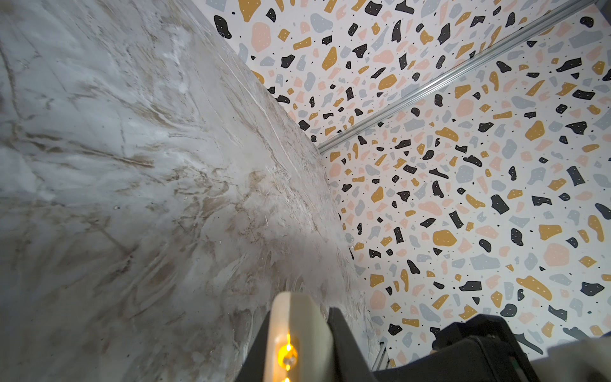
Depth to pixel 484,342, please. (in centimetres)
Approximately 12.5 cm.
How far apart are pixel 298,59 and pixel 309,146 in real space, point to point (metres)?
About 0.268 m.
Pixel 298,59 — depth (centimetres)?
The depth is 60.3 cm.
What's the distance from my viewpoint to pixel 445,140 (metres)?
0.765 m or so.
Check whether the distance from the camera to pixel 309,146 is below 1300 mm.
yes
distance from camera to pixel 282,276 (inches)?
It's 13.0 in away.
